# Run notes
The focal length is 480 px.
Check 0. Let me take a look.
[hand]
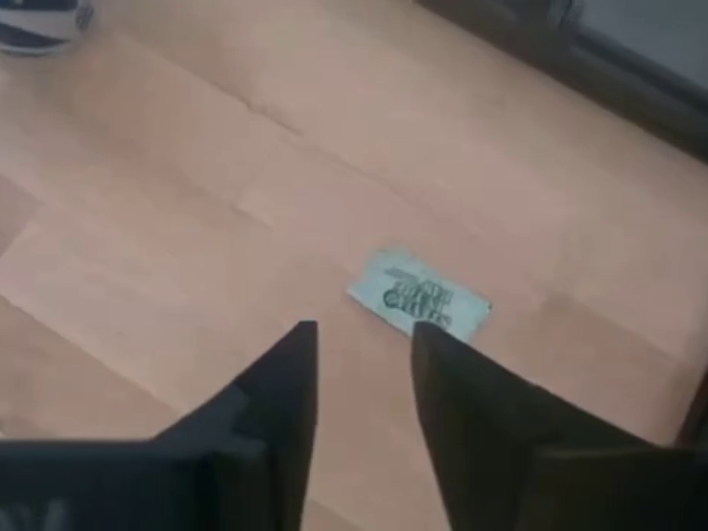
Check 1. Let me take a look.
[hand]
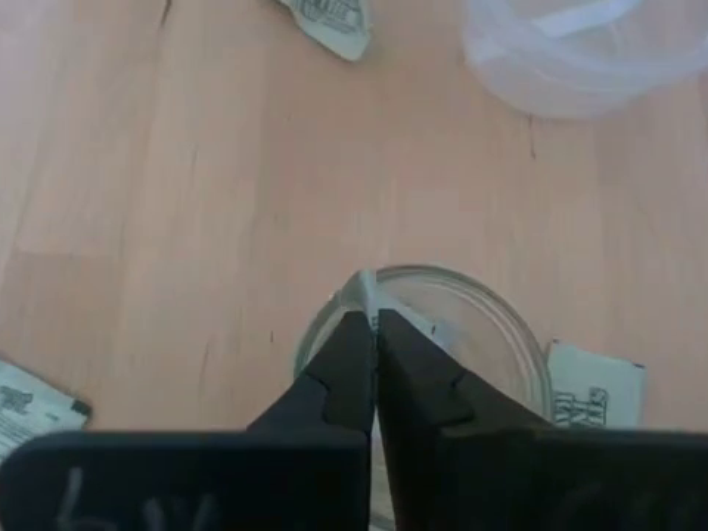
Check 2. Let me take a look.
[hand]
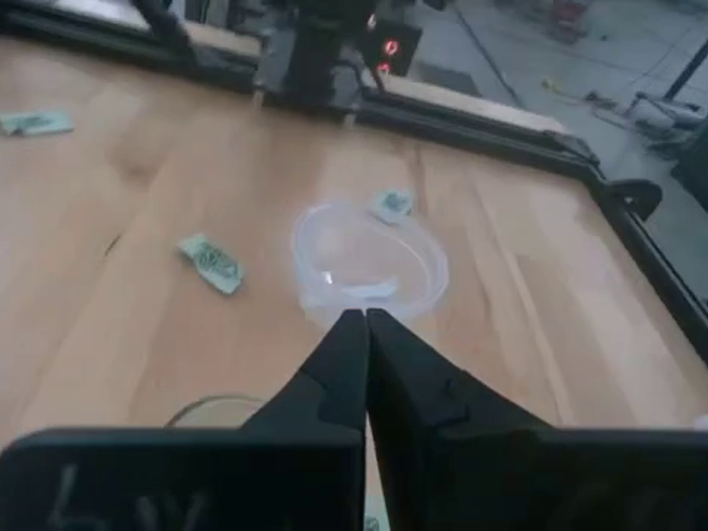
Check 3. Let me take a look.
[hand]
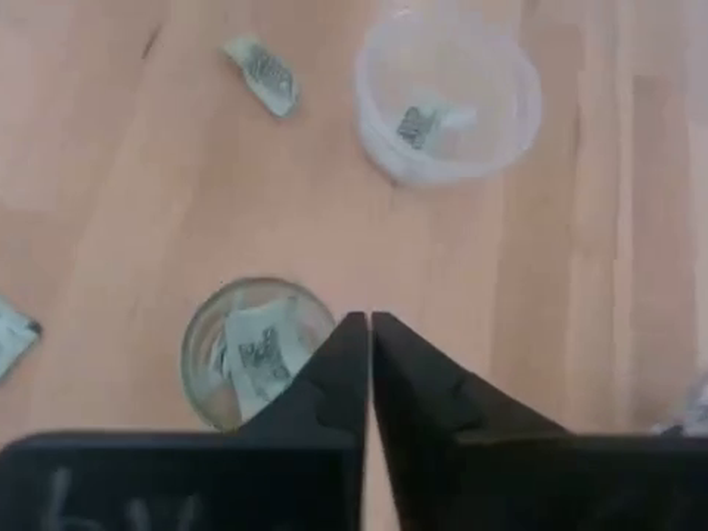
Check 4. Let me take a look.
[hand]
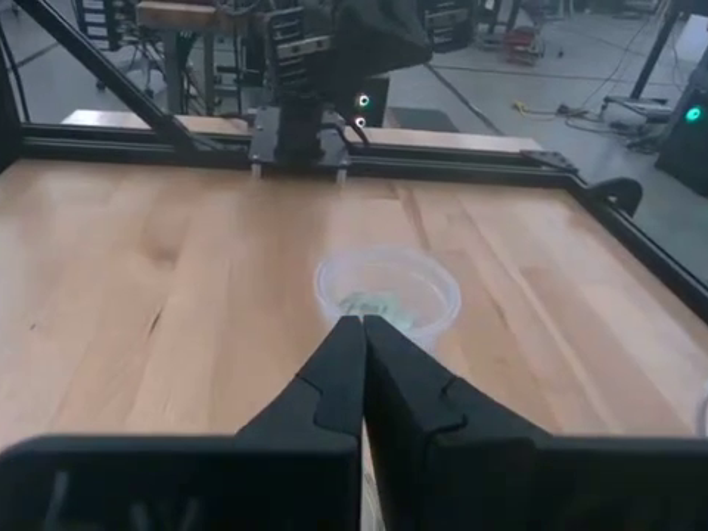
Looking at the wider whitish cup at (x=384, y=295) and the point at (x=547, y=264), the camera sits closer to the wider whitish cup at (x=384, y=295).
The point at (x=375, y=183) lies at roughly 617 millimeters from the camera.
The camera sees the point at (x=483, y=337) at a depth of 401 millimeters.
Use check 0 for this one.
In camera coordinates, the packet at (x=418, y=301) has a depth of 231 millimeters.
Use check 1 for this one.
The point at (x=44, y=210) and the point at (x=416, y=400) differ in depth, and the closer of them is the point at (x=416, y=400).
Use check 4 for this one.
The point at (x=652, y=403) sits 366 millimeters from the camera.
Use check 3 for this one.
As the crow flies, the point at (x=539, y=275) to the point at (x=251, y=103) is 207 millimeters.
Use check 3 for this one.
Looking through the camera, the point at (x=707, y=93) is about 391 millimeters away.
